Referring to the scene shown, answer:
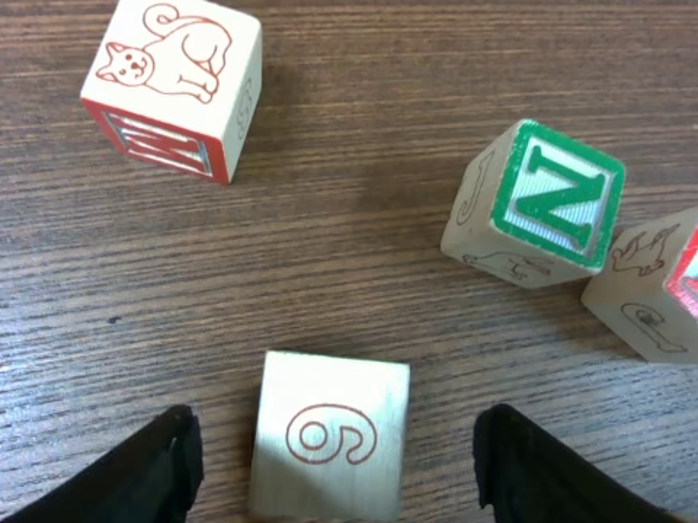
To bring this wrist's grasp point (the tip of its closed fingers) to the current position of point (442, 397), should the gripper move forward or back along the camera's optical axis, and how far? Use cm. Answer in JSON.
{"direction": "forward", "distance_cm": 3.6}

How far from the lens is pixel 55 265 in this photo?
120 mm

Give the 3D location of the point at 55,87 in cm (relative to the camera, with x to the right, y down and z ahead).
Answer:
(-8.1, -4.8, 12.8)

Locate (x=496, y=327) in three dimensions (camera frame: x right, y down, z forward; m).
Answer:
(0.043, 0.019, 0.137)

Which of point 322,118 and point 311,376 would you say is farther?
point 322,118

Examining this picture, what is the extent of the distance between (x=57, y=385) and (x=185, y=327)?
0.033 m

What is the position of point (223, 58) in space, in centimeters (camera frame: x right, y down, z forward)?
(-2.8, -4.5, 10.4)

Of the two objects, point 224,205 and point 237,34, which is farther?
point 224,205

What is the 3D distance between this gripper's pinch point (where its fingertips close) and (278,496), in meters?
0.018

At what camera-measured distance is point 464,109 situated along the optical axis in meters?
0.149

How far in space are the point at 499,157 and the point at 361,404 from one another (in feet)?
0.221

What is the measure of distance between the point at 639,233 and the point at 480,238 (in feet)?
0.186

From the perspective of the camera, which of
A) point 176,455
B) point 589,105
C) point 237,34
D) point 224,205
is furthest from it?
point 589,105

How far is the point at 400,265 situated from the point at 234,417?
61 millimetres

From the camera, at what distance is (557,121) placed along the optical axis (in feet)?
0.504

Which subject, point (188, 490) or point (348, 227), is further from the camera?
point (348, 227)

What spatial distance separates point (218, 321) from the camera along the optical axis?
12.4 centimetres

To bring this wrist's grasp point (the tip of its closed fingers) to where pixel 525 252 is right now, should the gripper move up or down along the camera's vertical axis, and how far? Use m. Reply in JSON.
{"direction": "up", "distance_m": 0.036}

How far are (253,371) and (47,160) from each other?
7.9 cm

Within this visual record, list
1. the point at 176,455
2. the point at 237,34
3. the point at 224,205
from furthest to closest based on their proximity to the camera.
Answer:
the point at 224,205
the point at 237,34
the point at 176,455

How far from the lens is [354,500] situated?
94 mm

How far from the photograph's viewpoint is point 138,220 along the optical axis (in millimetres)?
125

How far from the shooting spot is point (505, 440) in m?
0.086

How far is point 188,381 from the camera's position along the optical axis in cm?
12.0

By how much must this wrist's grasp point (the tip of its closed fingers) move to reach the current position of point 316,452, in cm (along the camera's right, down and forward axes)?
(-0.5, 0.5, 0.0)

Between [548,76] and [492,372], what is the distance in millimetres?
99

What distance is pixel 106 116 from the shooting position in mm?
105
